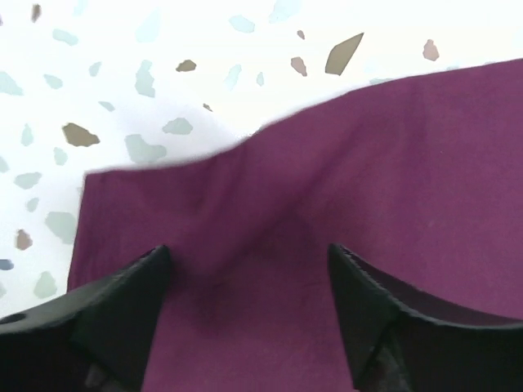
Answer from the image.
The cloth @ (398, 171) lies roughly 0.09 metres from the fingertips.
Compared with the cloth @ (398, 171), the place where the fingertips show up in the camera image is lower.
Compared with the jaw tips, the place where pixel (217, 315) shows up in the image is lower.
